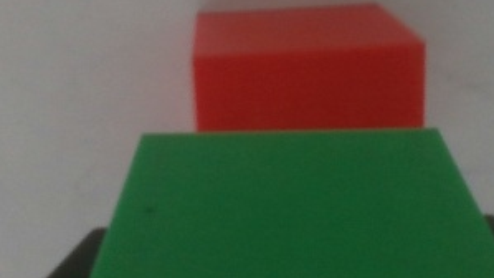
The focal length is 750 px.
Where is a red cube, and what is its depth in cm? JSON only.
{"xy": [308, 67], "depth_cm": 16.3}
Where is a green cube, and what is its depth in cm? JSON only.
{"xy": [303, 258], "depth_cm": 9.0}
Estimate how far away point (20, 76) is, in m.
0.20
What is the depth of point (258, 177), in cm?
10.9
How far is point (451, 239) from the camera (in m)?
0.10
